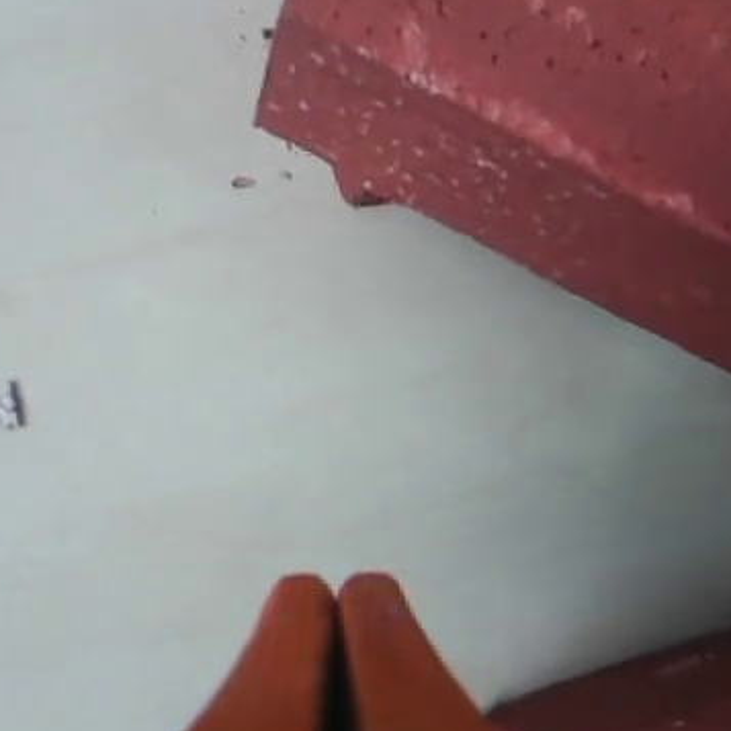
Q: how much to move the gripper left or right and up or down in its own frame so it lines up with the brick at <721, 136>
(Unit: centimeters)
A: 6 centimeters right, then 5 centimeters up
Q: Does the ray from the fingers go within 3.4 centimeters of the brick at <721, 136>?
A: nope
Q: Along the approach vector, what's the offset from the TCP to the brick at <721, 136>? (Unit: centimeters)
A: 6 centimeters
